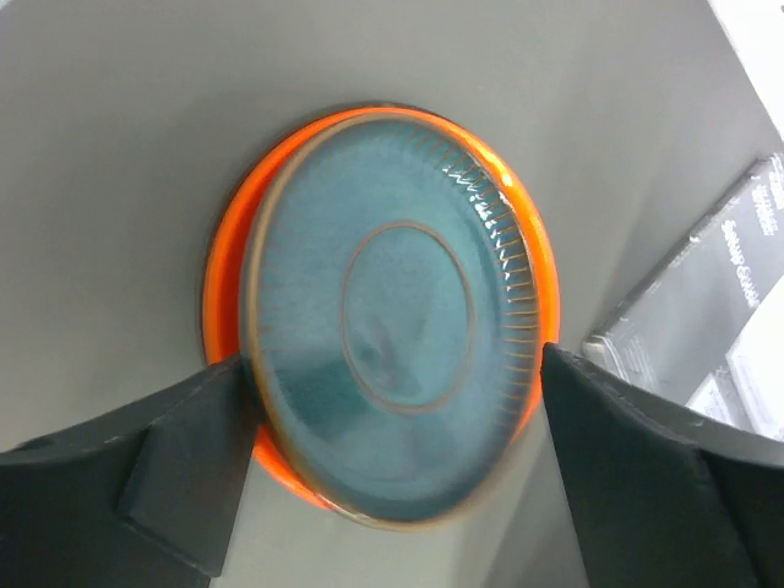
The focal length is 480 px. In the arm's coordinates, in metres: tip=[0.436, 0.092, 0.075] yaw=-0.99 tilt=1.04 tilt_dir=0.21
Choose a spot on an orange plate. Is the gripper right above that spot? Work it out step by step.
Orange plate: at (546, 287)
Where the gripper would land: (353, 351)
Error right in the image: about 0.093 m
Error up in the image: about 0.026 m
Image right, in the arm's axes = (cos(yaw), sin(yaw)) = (cos(-0.99), sin(-0.99)) = (0.549, -0.836)
Image up, in the arm's axes = (-sin(yaw), cos(yaw)) = (0.836, 0.549)
Move = error right * image right + error up * image up = 0.093 * (0.549, -0.836) + 0.026 * (0.836, 0.549) = (0.073, -0.063) m
Goal = tip + move = (0.436, 0.092) + (0.073, -0.063) = (0.509, 0.029) m
Length of the move = sqrt(0.073^2 + (-0.063)^2) = 0.096 m
Lined up (within 0.02 m)? 0.096 >= 0.02, so no
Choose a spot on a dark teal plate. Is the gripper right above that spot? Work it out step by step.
Dark teal plate: at (392, 325)
Where the gripper would land: (353, 351)
Error right in the image: about 0.018 m
Error up in the image: about 0.010 m
Image right, in the arm's axes = (cos(yaw), sin(yaw)) = (cos(-0.99), sin(-0.99)) = (0.549, -0.836)
Image up, in the arm's axes = (-sin(yaw), cos(yaw)) = (0.836, 0.549)
Move = error right * image right + error up * image up = 0.018 * (0.549, -0.836) + 0.010 * (0.836, 0.549) = (0.018, -0.010) m
Goal = tip + move = (0.436, 0.092) + (0.018, -0.010) = (0.454, 0.082) m
Length of the move = sqrt(0.018^2 + (-0.010)^2) = 0.021 m
Lined up (within 0.02 m)? 0.021 >= 0.02, so no
